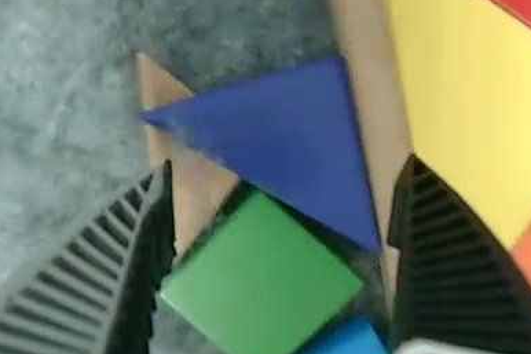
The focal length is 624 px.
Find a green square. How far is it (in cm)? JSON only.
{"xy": [260, 282], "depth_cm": 14.5}
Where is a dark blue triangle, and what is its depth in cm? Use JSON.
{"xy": [281, 138], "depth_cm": 14.0}
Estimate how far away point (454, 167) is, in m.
0.145
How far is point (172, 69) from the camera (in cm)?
14.8
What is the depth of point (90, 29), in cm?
14.5
